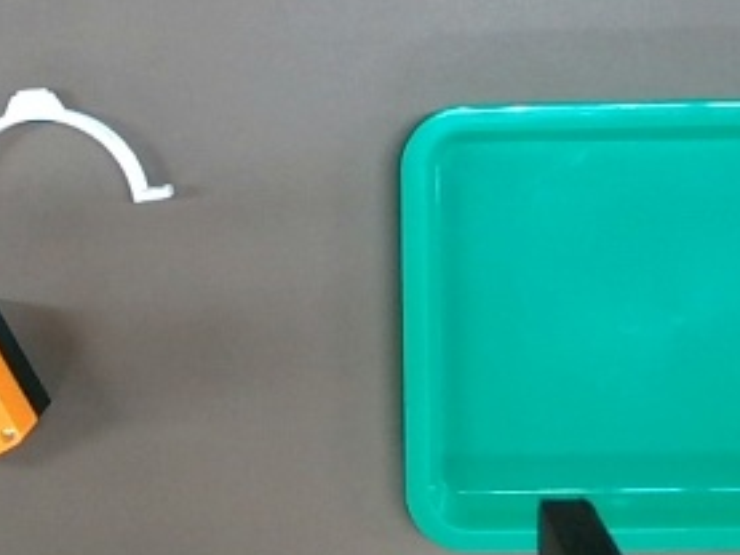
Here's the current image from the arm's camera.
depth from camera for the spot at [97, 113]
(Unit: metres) 0.602 metres.
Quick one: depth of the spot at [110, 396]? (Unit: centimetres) 63.9 centimetres.
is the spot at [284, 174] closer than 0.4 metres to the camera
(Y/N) N.
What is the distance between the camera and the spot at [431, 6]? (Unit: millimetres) 593 millimetres.
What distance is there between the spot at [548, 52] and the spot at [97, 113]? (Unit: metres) 0.269 metres.
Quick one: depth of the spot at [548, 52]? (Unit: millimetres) 600 millimetres.
